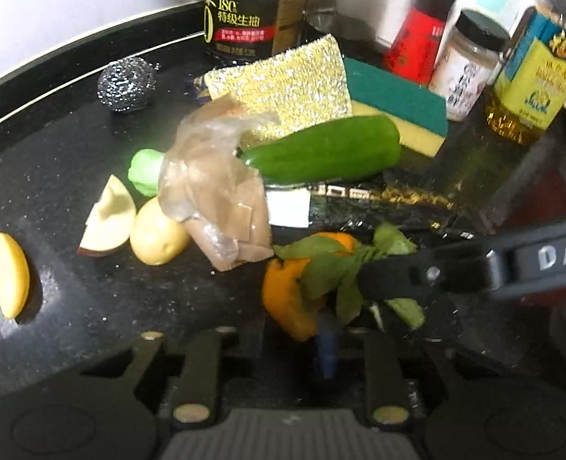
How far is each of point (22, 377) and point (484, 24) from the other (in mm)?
460

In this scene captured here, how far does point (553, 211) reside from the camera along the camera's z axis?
0.282m

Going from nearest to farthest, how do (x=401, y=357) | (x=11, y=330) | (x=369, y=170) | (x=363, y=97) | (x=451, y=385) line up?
(x=451, y=385) → (x=401, y=357) → (x=11, y=330) → (x=369, y=170) → (x=363, y=97)

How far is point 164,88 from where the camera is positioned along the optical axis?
295 millimetres

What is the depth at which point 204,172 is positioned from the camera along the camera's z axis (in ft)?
0.542

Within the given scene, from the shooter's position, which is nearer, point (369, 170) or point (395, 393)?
point (395, 393)

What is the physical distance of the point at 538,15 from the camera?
233 millimetres

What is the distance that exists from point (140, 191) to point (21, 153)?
14.8 cm

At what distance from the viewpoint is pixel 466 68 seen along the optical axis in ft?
0.897

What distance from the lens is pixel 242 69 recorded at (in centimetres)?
23.4

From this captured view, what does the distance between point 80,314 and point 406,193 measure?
0.776 feet

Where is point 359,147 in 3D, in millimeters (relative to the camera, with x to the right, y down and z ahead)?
(52, -56, 222)

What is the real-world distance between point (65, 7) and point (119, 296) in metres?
0.297

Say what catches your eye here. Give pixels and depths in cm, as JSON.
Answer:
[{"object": "apple slice", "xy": [109, 224], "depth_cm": 18.2}, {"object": "toy banana", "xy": [11, 273], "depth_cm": 15.6}, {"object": "green pepper", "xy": [323, 155], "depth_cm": 21.2}, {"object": "black counter", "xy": [81, 297], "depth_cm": 17.6}, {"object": "potato", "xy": [159, 233], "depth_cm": 17.8}, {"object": "black-and-gold foil packet", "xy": [377, 196], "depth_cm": 23.5}]

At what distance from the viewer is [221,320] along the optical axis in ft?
0.599

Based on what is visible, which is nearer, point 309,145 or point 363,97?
point 309,145

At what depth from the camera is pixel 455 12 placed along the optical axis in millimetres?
271

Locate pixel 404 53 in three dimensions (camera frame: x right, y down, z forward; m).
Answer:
(0.123, -0.181, 0.297)
